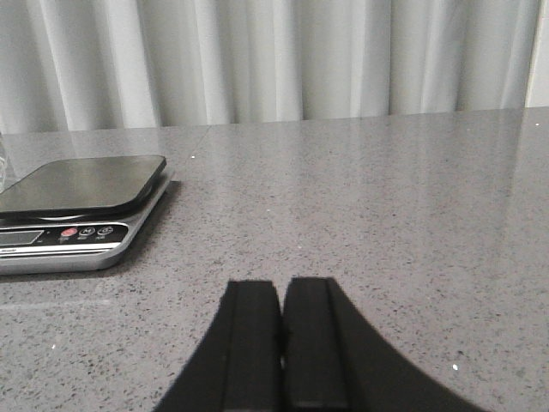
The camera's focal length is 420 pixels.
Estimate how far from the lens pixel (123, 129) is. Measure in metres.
0.771 metres
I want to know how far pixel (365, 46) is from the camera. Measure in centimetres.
72.0 centimetres
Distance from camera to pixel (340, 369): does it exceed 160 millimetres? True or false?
False
